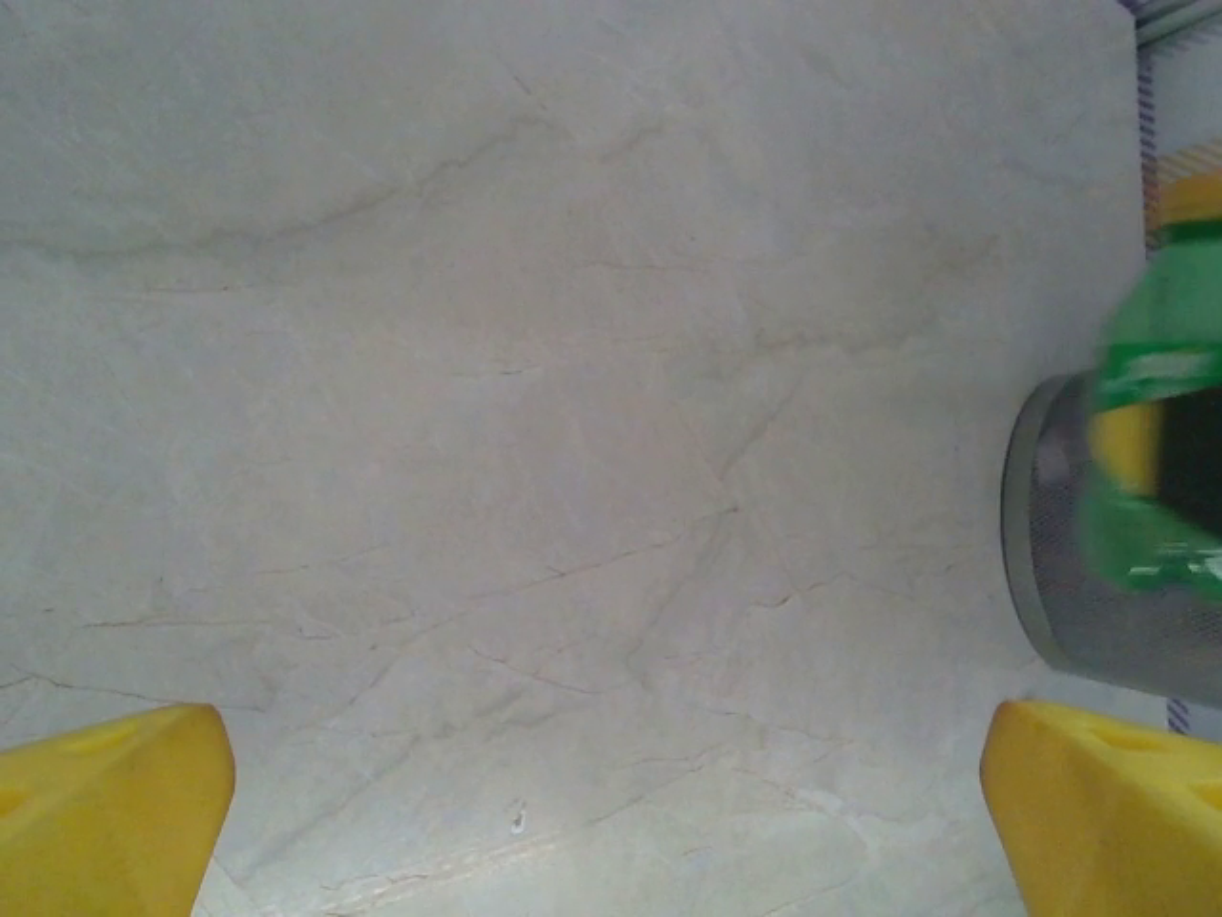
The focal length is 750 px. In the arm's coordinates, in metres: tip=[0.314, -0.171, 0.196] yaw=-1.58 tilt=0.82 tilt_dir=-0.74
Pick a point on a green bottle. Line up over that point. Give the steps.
Green bottle: at (1152, 507)
Going straight down, the gripper lands at: (279, 631)
Offset right in the picture ≈ 0.256 m
Offset up in the picture ≈ 0.038 m
Picture right, in the arm's axes = (cos(yaw), sin(yaw)) = (cos(-1.58), sin(-1.58)) = (-0.009, -1.000)
Picture up, in the arm's axes = (-sin(yaw), cos(yaw)) = (1.000, -0.009)
Move = offset right × picture right + offset up × picture up = 0.256 × (-0.009, -1.000) + 0.038 × (1.000, -0.009) = (0.036, -0.256) m
Goal = tip + move = (0.314, -0.171) + (0.036, -0.256) = (0.350, -0.427) m
Distance to move = √(0.036² + (-0.256)²) = 0.259 m
Lined up before moving (within 0.02 m)? 0.259 ≥ 0.02, so no
